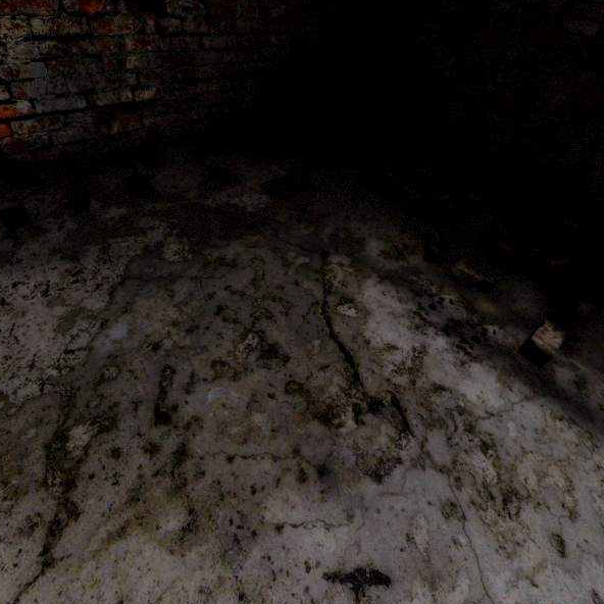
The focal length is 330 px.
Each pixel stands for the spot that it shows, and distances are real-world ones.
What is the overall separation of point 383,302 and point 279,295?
1.95ft

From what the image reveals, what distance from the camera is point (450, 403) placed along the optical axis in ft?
4.86

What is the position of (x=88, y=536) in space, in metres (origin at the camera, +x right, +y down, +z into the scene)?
(-0.66, 0.72, 1.00)

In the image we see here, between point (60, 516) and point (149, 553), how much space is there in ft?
1.02

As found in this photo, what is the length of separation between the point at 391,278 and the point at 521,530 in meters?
1.31

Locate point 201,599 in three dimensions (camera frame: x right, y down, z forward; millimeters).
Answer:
(-292, 867, 939)

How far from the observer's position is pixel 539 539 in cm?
116

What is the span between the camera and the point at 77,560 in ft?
3.14

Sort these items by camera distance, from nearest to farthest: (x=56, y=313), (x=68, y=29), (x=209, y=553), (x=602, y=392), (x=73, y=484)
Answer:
(x=209, y=553) < (x=73, y=484) < (x=56, y=313) < (x=602, y=392) < (x=68, y=29)

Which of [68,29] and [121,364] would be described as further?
[68,29]

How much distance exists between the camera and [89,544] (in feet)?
3.24

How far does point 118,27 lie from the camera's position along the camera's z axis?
2126 millimetres

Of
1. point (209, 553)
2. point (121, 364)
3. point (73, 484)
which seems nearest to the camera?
point (209, 553)

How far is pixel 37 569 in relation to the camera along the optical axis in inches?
36.8

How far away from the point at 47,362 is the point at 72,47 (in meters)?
1.97

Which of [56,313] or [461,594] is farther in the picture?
[56,313]

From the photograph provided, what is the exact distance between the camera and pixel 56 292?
5.22ft

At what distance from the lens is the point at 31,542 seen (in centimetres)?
97

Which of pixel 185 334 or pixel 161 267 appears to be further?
pixel 161 267

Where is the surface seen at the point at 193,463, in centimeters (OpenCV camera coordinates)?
(-39, 59, 117)

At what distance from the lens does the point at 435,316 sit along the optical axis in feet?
6.03

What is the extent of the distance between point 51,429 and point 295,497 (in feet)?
3.02

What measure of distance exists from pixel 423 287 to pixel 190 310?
4.46ft
